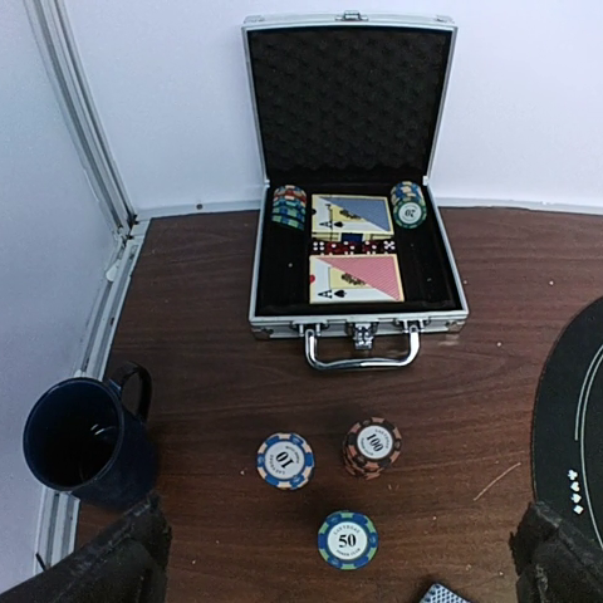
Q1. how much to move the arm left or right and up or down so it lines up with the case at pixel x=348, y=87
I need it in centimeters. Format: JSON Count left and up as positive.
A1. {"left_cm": -0.8, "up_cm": 13.7}

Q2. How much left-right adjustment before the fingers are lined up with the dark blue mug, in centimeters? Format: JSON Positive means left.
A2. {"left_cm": 22.2}

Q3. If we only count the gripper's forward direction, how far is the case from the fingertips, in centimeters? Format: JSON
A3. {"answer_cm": 39.1}

